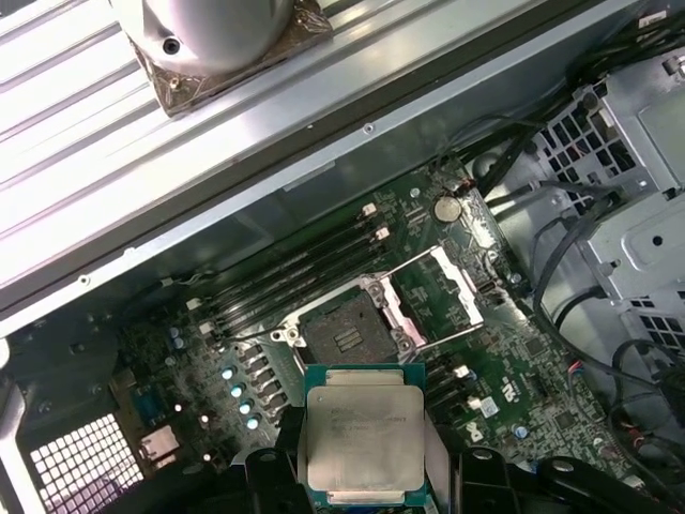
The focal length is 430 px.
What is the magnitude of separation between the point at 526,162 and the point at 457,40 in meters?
0.120

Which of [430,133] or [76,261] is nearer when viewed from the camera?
[76,261]

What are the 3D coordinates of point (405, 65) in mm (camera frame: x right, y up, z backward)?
(56, 168, -362)

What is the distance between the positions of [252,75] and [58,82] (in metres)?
0.170

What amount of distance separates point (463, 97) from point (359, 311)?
17.4 centimetres

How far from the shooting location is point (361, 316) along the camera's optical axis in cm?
31.9

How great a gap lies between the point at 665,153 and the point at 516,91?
9.4 centimetres

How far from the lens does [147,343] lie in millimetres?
327

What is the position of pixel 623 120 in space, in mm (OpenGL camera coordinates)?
(169, 84, -250)

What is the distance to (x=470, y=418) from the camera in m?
0.286

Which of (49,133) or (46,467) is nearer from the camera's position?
(46,467)

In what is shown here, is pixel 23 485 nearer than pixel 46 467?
Yes

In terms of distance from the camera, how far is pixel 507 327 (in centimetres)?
32.1

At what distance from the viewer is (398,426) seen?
15.4cm

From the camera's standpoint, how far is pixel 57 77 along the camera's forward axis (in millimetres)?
367

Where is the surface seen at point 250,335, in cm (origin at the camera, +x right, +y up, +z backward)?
(-6.7, -5.6, -32.1)

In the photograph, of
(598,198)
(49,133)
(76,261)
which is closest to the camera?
(76,261)

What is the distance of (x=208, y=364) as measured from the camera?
32.4 centimetres

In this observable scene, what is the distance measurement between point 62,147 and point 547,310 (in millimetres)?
427

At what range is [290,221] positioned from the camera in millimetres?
294

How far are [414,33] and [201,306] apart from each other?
0.288m

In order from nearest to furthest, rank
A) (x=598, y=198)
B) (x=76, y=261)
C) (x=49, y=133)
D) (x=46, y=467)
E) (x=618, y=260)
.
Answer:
(x=76, y=261) < (x=46, y=467) < (x=618, y=260) < (x=598, y=198) < (x=49, y=133)

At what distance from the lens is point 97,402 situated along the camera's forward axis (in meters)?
0.272
